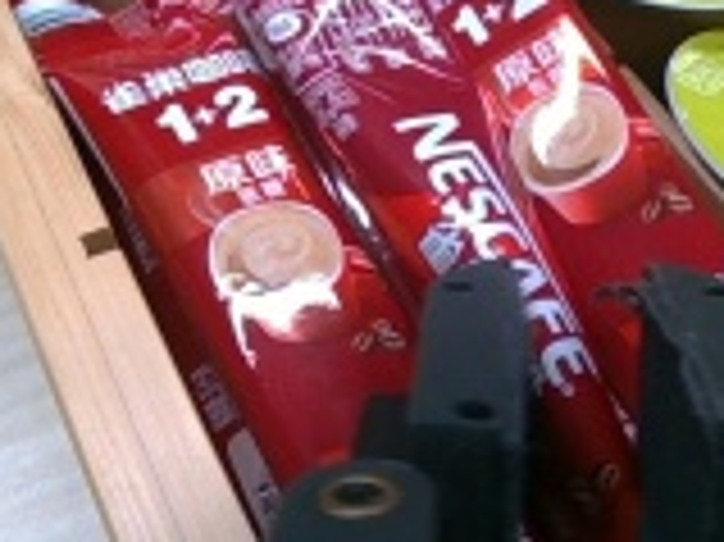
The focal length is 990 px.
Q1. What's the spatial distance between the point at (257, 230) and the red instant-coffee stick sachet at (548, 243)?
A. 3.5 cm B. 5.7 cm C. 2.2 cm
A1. A

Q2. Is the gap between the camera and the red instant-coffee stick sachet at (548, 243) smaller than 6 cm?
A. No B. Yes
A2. A

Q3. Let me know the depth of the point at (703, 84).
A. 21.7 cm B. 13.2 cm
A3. B

